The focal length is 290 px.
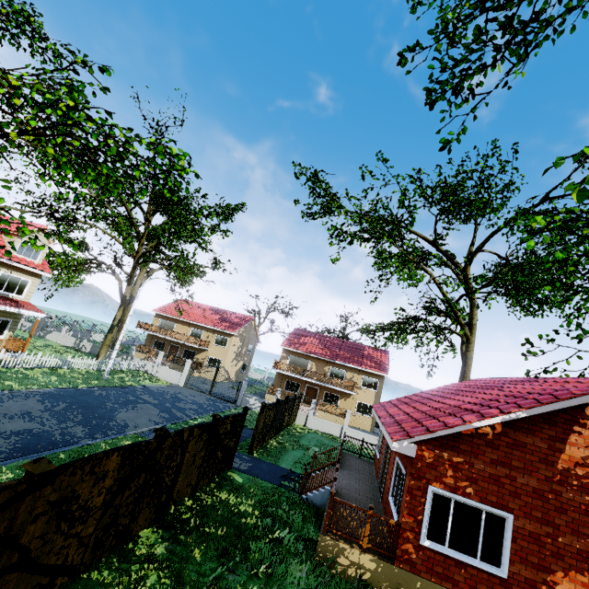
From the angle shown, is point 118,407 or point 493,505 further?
point 118,407

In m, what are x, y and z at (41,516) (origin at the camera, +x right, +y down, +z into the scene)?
(-4.08, 3.59, 4.75)

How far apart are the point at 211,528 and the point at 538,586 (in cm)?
824

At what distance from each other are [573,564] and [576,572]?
0.53ft

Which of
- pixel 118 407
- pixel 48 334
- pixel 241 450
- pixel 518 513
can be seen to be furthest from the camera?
pixel 48 334

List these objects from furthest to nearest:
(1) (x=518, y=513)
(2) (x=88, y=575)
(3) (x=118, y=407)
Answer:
(3) (x=118, y=407) → (1) (x=518, y=513) → (2) (x=88, y=575)

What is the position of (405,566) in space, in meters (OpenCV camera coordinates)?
(2.86, 7.01, 7.59)

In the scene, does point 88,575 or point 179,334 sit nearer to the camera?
point 88,575

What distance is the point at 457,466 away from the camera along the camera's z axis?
7.94m

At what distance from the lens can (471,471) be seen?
785 centimetres

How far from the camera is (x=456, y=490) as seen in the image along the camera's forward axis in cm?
780

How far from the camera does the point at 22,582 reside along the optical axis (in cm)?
468

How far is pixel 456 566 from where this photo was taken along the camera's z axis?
7.39m

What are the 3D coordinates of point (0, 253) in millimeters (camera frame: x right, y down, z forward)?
(-19189, -2673, 19219)

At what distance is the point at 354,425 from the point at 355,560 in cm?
2821

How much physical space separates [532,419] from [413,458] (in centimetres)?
331

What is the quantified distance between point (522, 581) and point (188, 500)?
9.21 m

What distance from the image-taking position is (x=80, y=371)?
22.5 metres

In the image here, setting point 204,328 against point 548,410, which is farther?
point 204,328

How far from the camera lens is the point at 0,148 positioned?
12.7ft

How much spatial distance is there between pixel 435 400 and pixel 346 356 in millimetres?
24851

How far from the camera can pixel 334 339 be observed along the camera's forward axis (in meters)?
41.6

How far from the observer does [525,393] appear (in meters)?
8.96
